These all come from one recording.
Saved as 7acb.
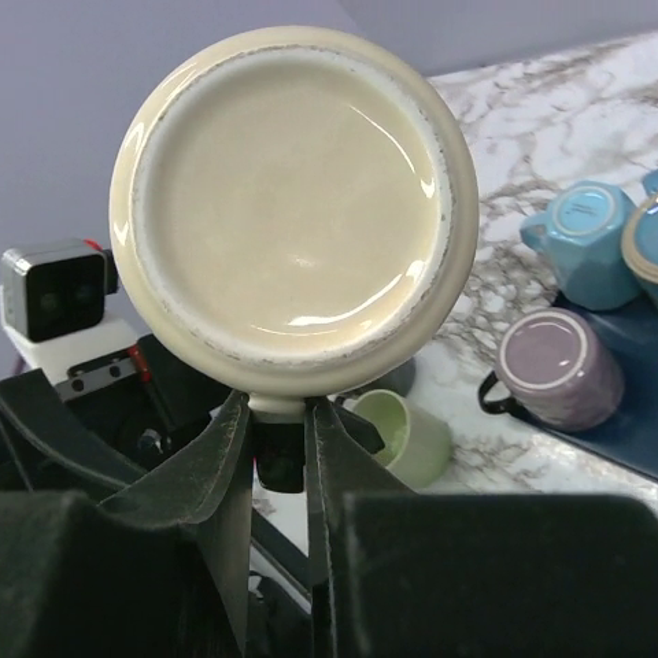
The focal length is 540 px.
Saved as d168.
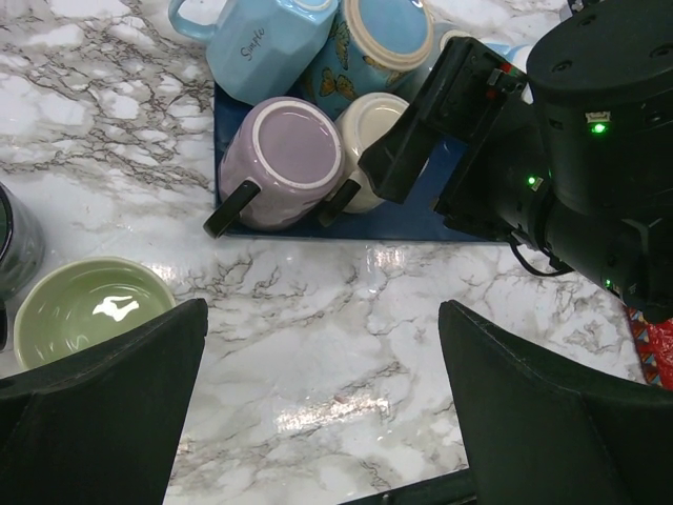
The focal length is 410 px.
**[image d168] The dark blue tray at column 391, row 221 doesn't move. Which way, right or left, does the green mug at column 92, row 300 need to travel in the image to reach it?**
Right

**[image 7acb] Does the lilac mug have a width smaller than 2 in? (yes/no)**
No

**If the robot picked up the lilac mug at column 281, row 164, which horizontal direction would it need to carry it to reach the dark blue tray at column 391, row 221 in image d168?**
Right

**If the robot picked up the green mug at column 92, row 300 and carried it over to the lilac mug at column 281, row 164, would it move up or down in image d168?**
Up

